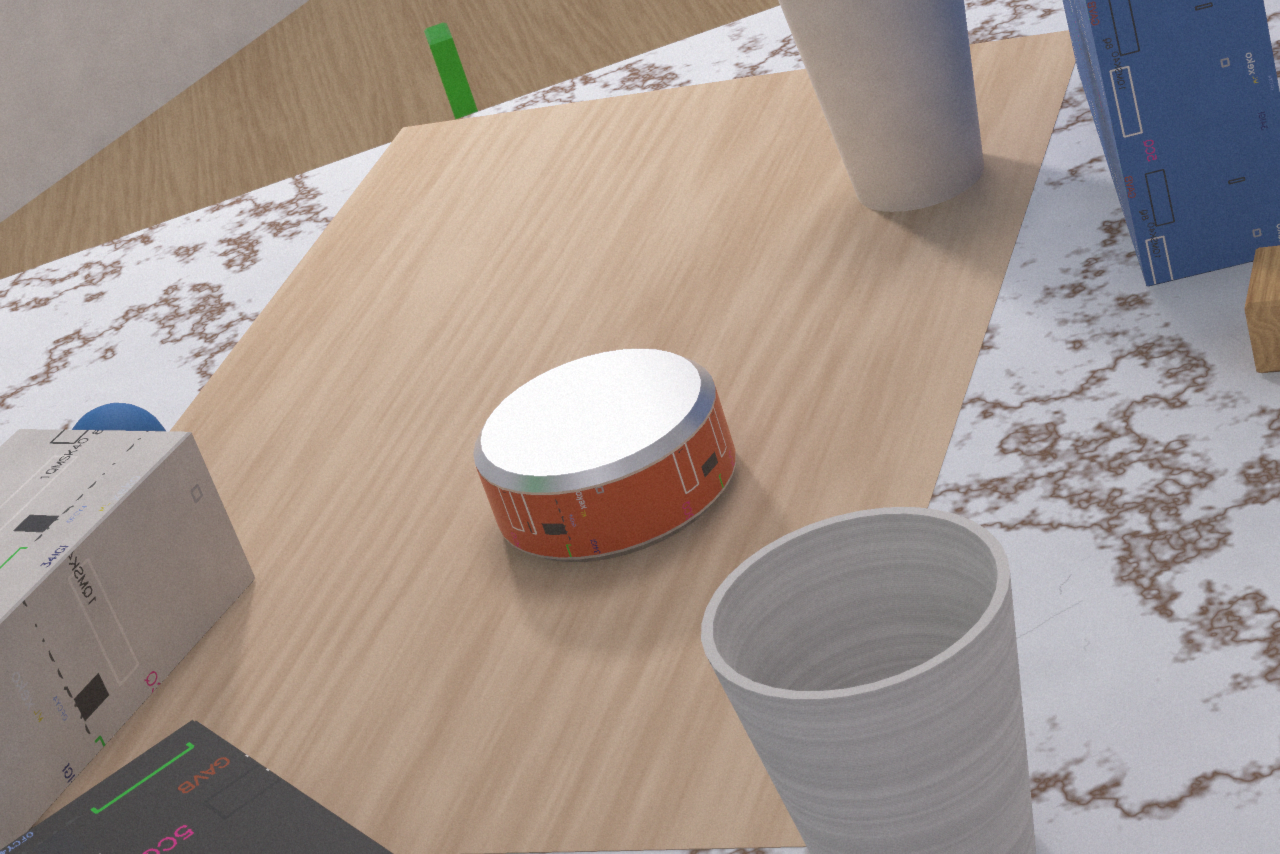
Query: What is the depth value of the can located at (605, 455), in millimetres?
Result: 828
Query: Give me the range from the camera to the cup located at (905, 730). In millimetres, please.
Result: 601
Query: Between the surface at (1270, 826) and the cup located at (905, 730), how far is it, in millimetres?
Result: 110
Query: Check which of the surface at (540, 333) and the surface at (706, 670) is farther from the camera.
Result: surface at (540, 333)
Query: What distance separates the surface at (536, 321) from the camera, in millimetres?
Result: 1005
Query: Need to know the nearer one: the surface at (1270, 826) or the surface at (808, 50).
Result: surface at (1270, 826)
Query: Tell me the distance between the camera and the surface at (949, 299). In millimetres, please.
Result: 925
